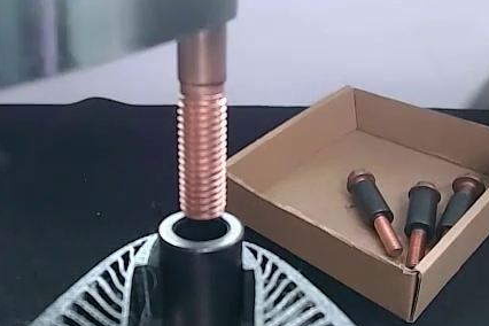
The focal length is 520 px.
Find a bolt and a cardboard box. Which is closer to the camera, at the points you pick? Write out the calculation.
Bolt: at (370, 202), depth ≈ 35.2 cm
Cardboard box: at (288, 193), depth ≈ 40.3 cm
Compare the depths: 35.2 < 40.3
Closer: bolt
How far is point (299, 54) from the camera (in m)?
0.48
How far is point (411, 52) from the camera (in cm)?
45.4
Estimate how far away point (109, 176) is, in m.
0.47
